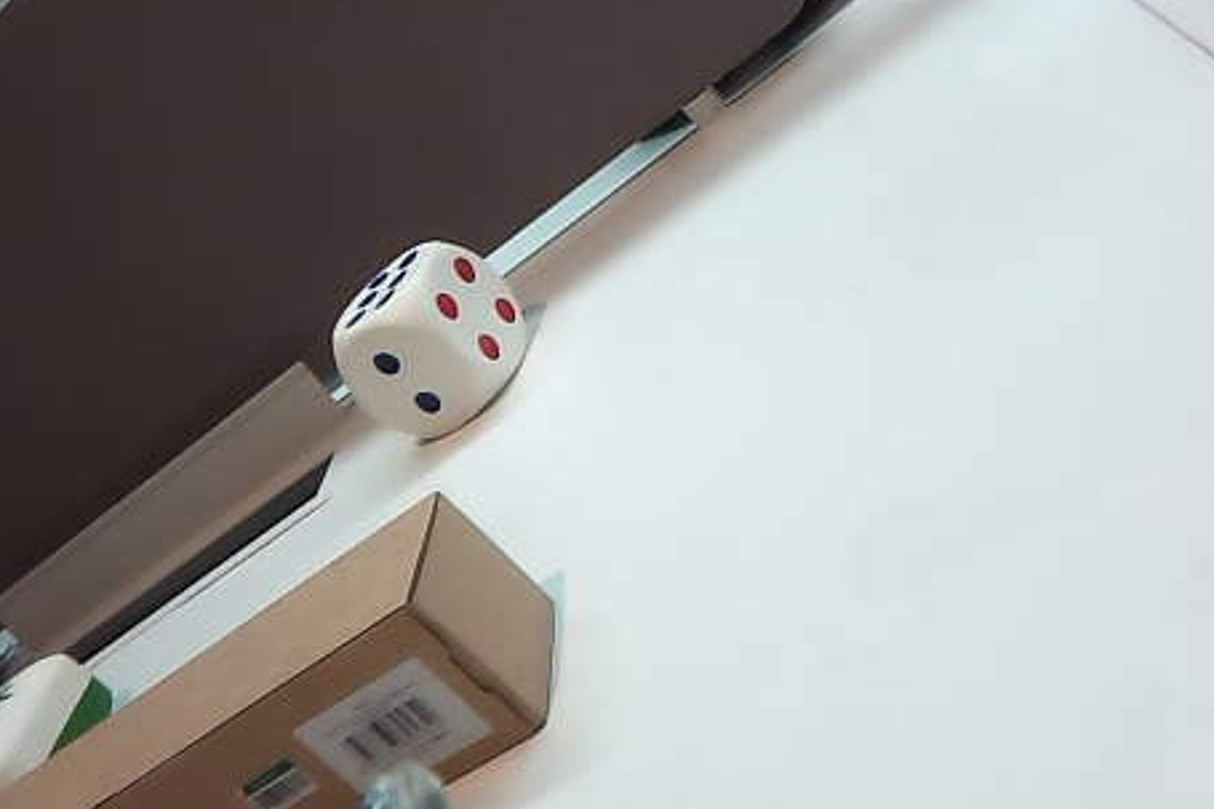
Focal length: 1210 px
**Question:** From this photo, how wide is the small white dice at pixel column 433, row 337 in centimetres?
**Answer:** About 10.7 cm

